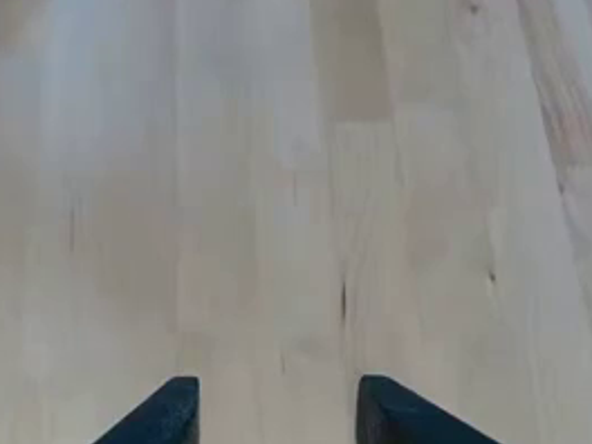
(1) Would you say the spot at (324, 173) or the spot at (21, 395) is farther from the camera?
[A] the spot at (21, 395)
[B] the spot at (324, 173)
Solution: [B] the spot at (324, 173)
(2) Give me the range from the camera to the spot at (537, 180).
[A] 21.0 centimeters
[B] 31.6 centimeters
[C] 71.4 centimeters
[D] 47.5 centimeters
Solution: [D] 47.5 centimeters
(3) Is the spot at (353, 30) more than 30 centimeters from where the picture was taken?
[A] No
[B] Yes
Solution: [B] Yes
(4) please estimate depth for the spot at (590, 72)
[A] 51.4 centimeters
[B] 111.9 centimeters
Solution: [A] 51.4 centimeters
